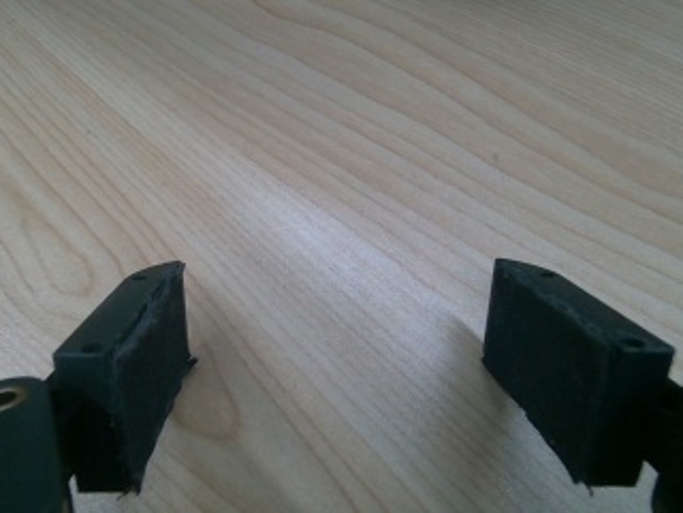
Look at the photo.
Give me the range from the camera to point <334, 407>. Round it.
About 10cm from the camera.
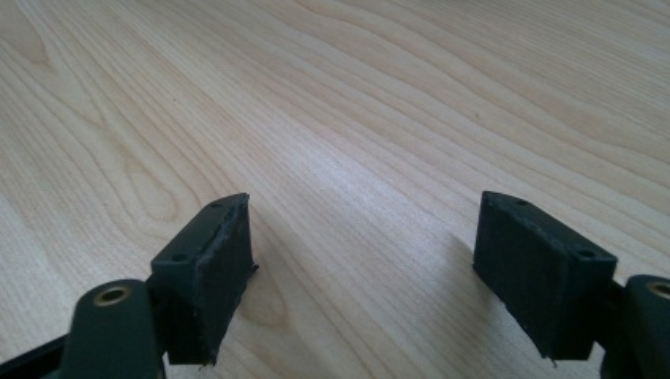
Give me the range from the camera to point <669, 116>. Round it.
About 13cm from the camera.
